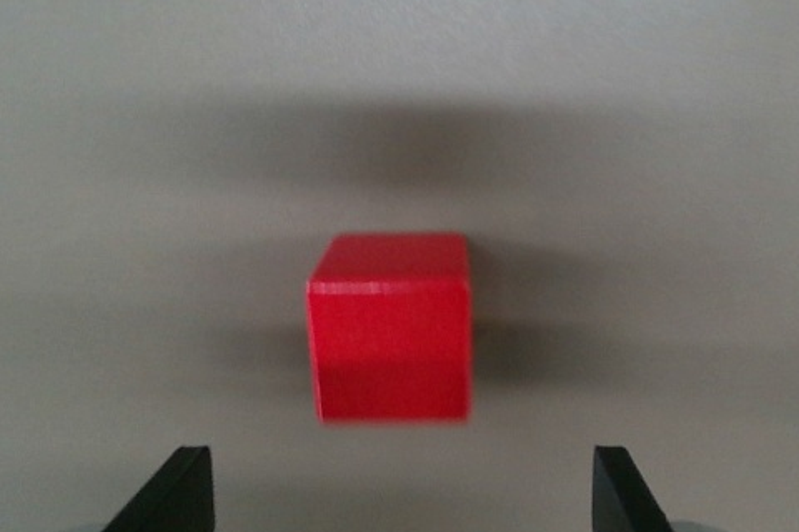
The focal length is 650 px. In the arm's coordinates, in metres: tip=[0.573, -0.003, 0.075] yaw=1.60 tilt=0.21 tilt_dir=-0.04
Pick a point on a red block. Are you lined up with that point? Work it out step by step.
Red block: at (385, 293)
Going straight down, the gripper lands at: (413, 374)
Offset right in the picture ≈ -0.007 m
Offset up in the picture ≈ 0.027 m
Picture right, in the arm's axes = (cos(yaw), sin(yaw)) = (cos(1.60), sin(1.60)) = (-0.029, 1.000)
Picture up, in the arm's axes = (-sin(yaw), cos(yaw)) = (-1.000, -0.029)
Move = offset right * picture right + offset up * picture up = -0.007 * (-0.029, 1.000) + 0.027 * (-1.000, -0.029) = (-0.027, -0.008) m
Target = tip + move = (0.573, -0.003) + (-0.027, -0.008) = (0.546, -0.011) m
Distance to move = sqrt((-0.027)^2 + (-0.008)^2) = 0.028 m
Lined up (within 0.02 m)? 0.028 >= 0.02, so no
